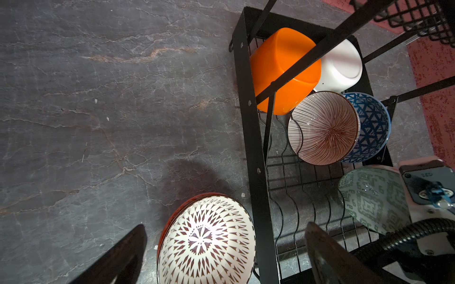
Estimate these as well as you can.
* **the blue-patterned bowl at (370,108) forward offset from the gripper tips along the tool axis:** 21 cm
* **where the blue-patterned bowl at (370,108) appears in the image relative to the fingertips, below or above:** Above
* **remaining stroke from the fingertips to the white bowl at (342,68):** 26 cm
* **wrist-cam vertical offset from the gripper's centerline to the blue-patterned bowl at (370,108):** 1 cm up
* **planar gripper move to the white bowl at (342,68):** 22 cm to the right, then 7 cm up
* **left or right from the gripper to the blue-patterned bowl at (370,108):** Right
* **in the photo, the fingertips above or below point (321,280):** Above
